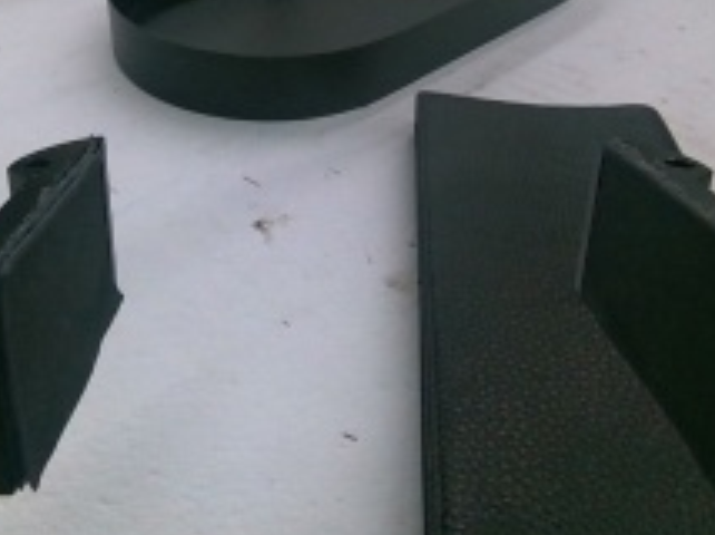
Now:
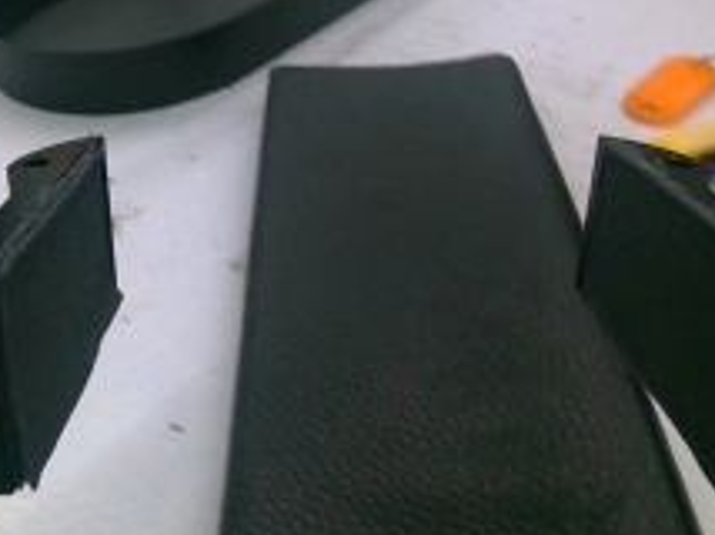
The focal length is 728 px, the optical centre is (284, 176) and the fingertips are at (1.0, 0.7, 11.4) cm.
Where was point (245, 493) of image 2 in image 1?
[450, 508]
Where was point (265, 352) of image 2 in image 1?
[449, 368]
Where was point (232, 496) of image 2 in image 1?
[435, 510]
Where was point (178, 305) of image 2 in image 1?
[337, 314]
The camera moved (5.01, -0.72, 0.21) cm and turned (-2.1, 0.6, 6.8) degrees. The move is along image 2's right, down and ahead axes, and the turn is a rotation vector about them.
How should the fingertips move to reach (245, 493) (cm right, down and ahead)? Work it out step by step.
In image 1: (450, 508)
Lens distortion: small
Without the rotation = (450, 508) rotated by (2.1, -0.6, -6.8) degrees = (475, 455)
Disparity in x = 475 − 245 = 230 px
Pixels from centre = 475 − 284 = 191 px
Depth = (focal length × move right − pixels from centre × move ahead) / disparity = (728 × 5.01 − 191 × 0.21) / 230 = (3647.28 − 40.11) / 230 = 3607.17 / 230 = 15.7 cm
Right of the camera = (x − centre x) × depth / focal length = (245 − 284) × 15.7 / 728 = -0.8 cm
Down from the camera = (y − centre y) × depth / focal length = (493 − 176) × 15.7 / 728 = 6.8 cm
From the fingertips = (right, down, depth) − fingertips = (-0.8, 6.8, 15.7) − (1.0, 0.7, 11.4) = (-1.8, 6.1, 4.3) cm
Between the fingers? no
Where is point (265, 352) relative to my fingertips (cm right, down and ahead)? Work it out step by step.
In image 1: (449, 368)
Lens distortion: small
Without the rotation = (449, 368) rotated by (2.1, -0.6, -6.8) degrees = (459, 319)
Disparity in x = 459 − 265 = 194 px
Pixels from centre = 459 − 284 = 175 px
Depth = (focal length × move right − pixels from centre × move ahead) / disparity = (728 × 5.01 − 175 × 0.21) / 194 = (3647.28 − 36.75) / 194 = 3610.53 / 194 = 18.6 cm
Right of the camera = (x − centre x) × depth / focal length = (265 − 284) × 18.6 / 728 = -0.5 cm
Down from the camera = (y − centre y) × depth / focal length = (352 − 176) × 18.6 / 728 = 4.5 cm
From the fingertips = (right, down, depth) − fingertips = (-0.5, 4.5, 18.6) − (1.0, 0.7, 11.4) = (-1.5, 3.8, 7.2) cm
Between the fingers? no
